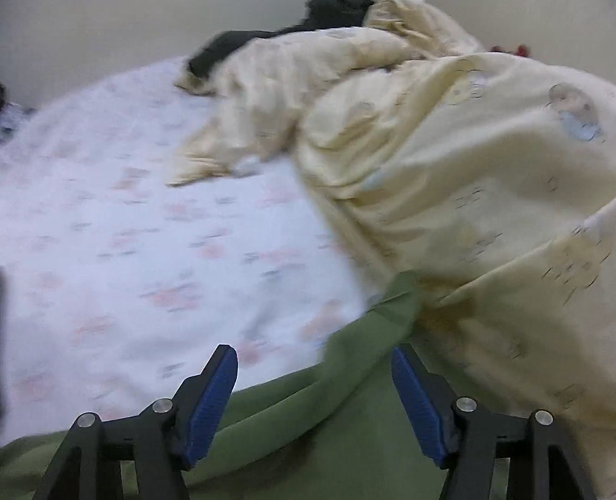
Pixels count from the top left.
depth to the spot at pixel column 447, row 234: 0.202 m
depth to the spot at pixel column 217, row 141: 0.386 m
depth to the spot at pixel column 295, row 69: 0.380 m
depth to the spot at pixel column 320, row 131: 0.353 m
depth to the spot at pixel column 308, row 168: 0.348 m
